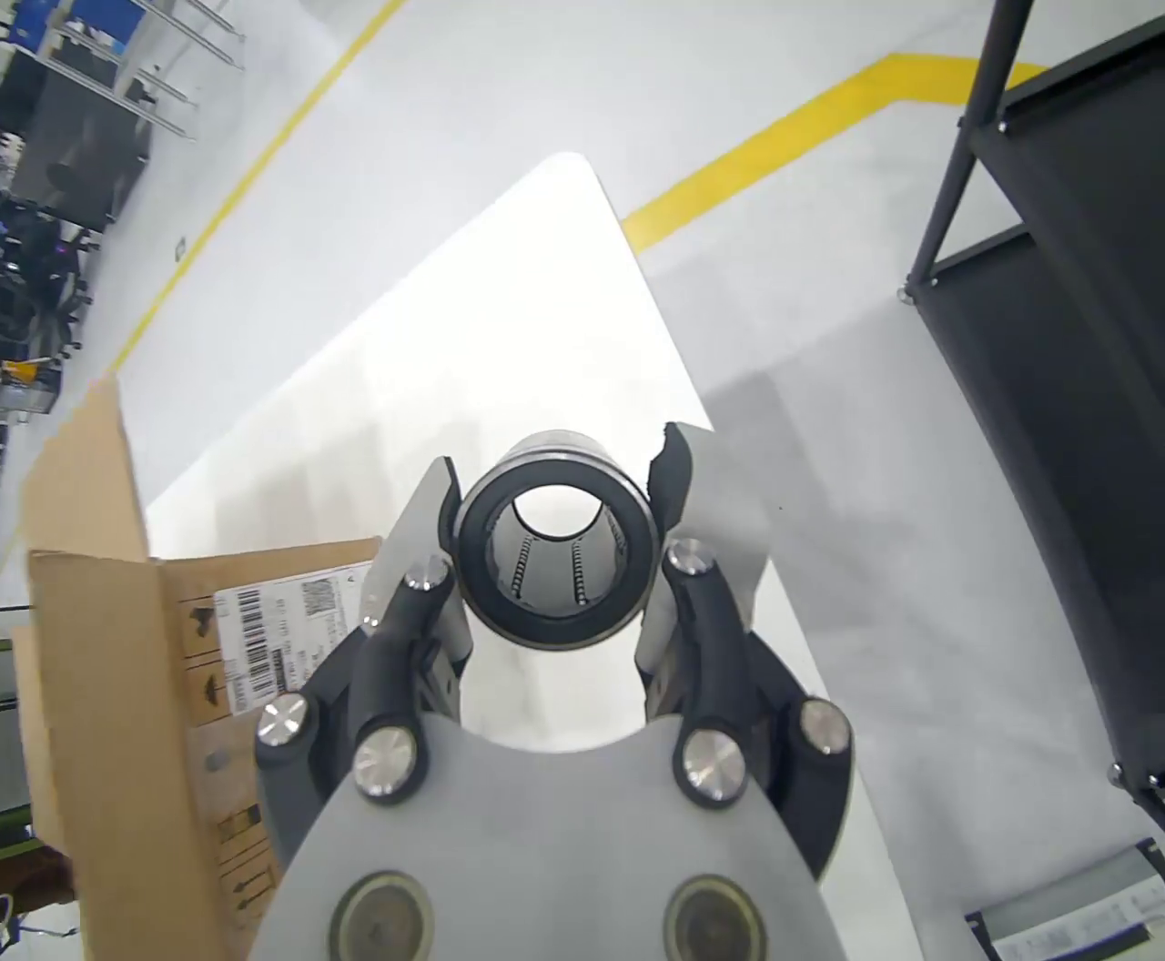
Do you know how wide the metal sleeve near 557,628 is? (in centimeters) 4.9 cm
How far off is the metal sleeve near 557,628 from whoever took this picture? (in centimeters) 10.5 cm
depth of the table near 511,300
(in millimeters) 323 mm
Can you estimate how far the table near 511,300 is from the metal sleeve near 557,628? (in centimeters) 27.5 cm
